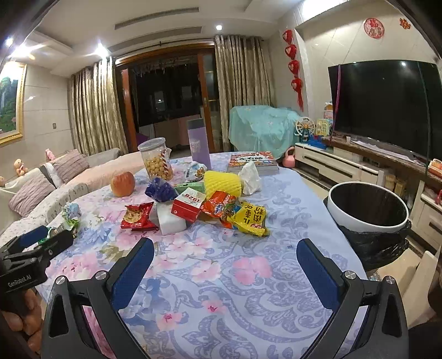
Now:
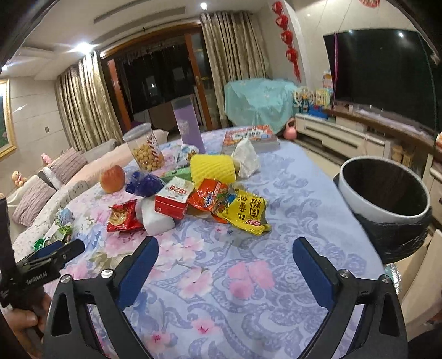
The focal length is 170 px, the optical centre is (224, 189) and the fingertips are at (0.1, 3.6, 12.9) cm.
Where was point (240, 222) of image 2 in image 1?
[245, 225]
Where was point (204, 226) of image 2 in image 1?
[213, 230]
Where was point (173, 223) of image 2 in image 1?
[185, 225]
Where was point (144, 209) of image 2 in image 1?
[160, 211]
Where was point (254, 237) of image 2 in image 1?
[255, 239]
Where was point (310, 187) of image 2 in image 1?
[302, 204]
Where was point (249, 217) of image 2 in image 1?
[253, 222]
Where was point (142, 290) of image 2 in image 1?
[156, 278]
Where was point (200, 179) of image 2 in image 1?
[212, 191]
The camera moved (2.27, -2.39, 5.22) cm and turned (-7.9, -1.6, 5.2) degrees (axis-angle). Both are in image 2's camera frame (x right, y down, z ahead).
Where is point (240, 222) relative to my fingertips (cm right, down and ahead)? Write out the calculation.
Match in image 1: (245, 225)
Lens distortion: small
Without the rotation = (245, 225) rotated by (7.9, 1.6, -5.2) degrees = (251, 199)
Disparity in y = 199 − 222 = -23 px
Pixels from centre = 199 − 189 = 10 px
Depth = (focal length × move down − pixels from centre × move ahead) ÷ disparity = (170 × (-2.39) − 10 × 5.22) ÷ (-23) = (-406.3 − 52.2) ÷ (-23) = -458.5 ÷ (-23) = 19.9 cm
Right of the camera = (x − centre x) × depth ÷ focal length = (240 − 224) × 19.9 ÷ 170 = 1.9 cm
Down from the camera = (y − centre y) × depth ÷ focal length = (222 − 189) × 19.9 ÷ 170 = 3.9 cm
From the fingertips = (right, down, depth) − fingertips = (1.9, 3.9, 19.9) − (0.1, 3.6, 12.9) = (1.8, 0.3, 7.0) cm
Would closing now pinch that exact spot? no
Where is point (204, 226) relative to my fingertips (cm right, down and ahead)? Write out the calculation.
Match in image 1: (213, 230)
Lens distortion: small
Without the rotation = (213, 230) rotated by (7.9, 1.6, -5.2) degrees = (221, 206)
Disparity in y = 206 − 226 = -20 px
Pixels from centre = 206 − 189 = 17 px
Depth = (focal length × move down − pixels from centre × move ahead) ÷ disparity = (170 × (-2.39) − 17 × 5.22) ÷ (-20) = (-406.3 − 88.74) ÷ (-20) = -495.04 ÷ (-20) = 24.8 cm
Right of the camera = (x − centre x) × depth ÷ focal length = (204 − 224) × 24.8 ÷ 170 = -2.9 cm
Down from the camera = (y − centre y) × depth ÷ focal length = (226 − 189) × 24.8 ÷ 170 = 5.4 cm
From the fingertips = (right, down, depth) − fingertips = (-2.9, 5.4, 24.8) − (0.1, 3.6, 12.9) = (-3.0, 1.8, 11.9) cm
Would closing now pinch that exact spot? no
